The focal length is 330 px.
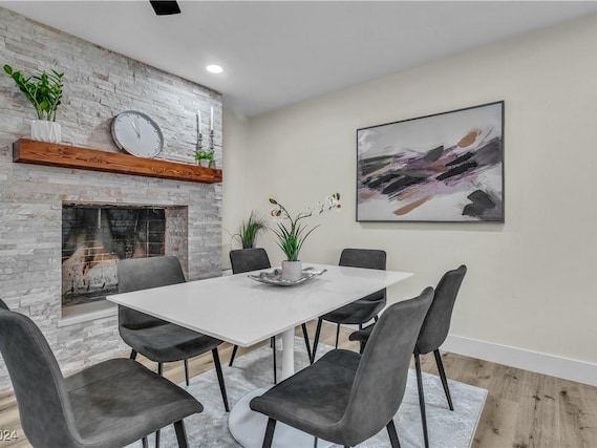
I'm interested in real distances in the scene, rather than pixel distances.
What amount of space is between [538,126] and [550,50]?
54cm

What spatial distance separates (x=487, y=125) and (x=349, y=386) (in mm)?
2348

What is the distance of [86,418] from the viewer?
3.41 ft

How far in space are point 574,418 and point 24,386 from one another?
260 centimetres

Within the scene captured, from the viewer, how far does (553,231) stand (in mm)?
2410

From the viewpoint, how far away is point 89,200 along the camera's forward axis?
8.46 ft

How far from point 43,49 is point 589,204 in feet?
13.1

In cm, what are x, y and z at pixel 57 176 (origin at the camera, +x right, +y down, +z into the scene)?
(-178, -35, 242)

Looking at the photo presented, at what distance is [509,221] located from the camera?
257 cm

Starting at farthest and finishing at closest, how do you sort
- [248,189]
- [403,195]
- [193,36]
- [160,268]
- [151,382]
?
[248,189], [403,195], [193,36], [160,268], [151,382]

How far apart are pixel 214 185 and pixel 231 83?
1.05m

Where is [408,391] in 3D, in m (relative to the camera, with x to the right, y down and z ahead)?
(0.71, 1.08, 2.15)

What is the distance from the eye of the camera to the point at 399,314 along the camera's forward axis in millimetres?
969

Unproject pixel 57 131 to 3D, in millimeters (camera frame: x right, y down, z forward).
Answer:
(-1693, -647, 2296)

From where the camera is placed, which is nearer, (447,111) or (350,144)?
(447,111)

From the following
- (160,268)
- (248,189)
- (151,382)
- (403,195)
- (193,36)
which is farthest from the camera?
(248,189)

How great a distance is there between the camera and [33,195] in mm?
2293

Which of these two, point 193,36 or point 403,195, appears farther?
point 403,195

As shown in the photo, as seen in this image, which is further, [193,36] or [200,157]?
[200,157]

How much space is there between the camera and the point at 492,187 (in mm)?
2615

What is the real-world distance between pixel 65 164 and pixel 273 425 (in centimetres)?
225

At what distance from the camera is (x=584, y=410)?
77.4 inches

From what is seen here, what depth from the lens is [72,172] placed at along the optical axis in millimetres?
2496
